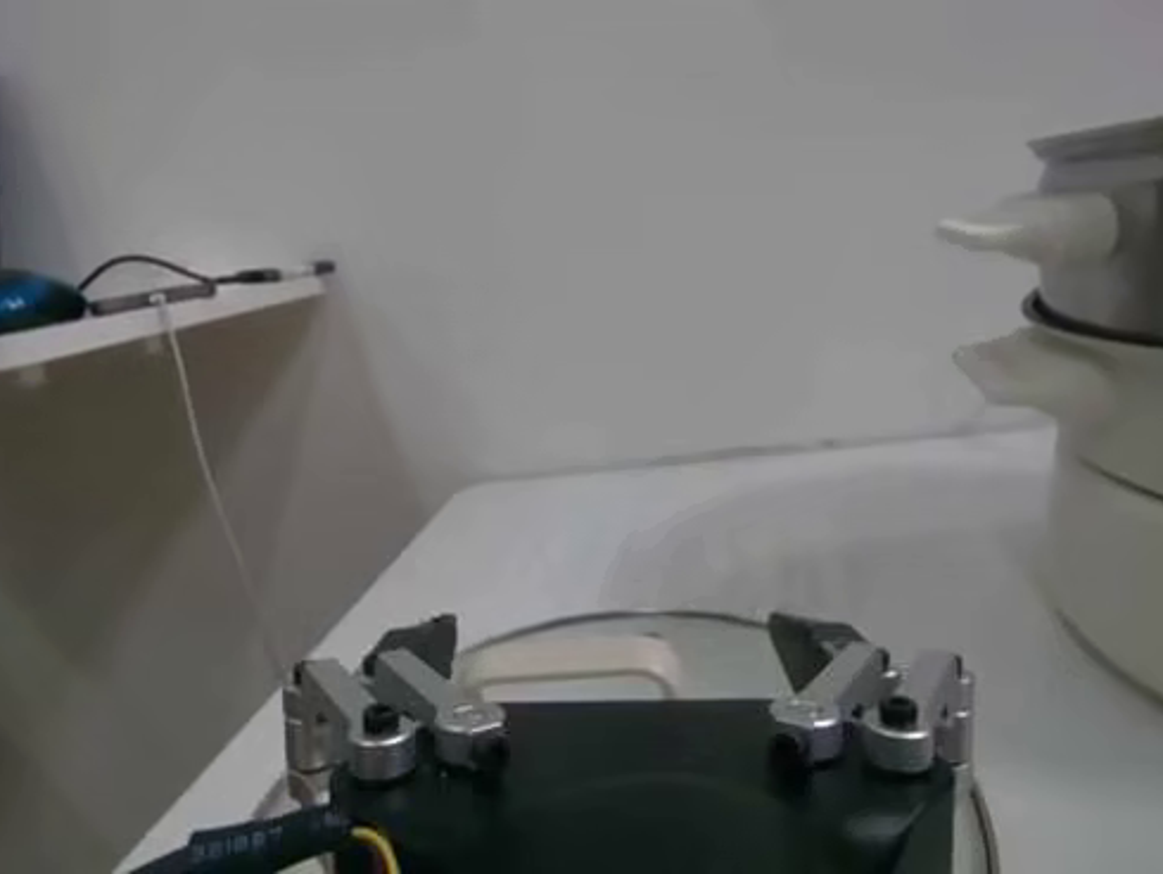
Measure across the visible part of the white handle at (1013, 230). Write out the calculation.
True size ≈ 6.7 cm
Edge pixels: (938, 230), (1116, 230)
Size in pixels = 1116 - 938 = 178 px
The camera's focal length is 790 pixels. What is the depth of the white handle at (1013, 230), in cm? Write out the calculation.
Depth = focal length * true size / size in pixels = 790 * 6.7 / 178 = 29.7 cm
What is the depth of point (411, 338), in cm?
72.0
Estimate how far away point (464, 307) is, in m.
0.70
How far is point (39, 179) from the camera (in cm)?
75.4
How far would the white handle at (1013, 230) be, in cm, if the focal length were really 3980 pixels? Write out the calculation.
Depth = focal length * true size / size in pixels = 3980 * 6.7 / 178 = 149.8 cm
